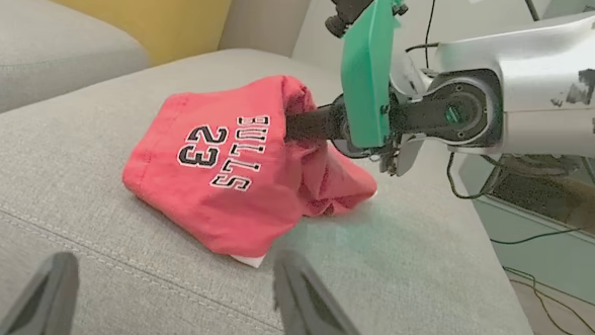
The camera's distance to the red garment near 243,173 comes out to 33.1 centimeters.
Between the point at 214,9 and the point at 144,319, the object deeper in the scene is the point at 214,9.
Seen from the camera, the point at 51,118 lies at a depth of 44.1 centimeters.
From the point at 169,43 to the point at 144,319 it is 91.5 centimeters.
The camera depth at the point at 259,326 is 31.4 centimeters.
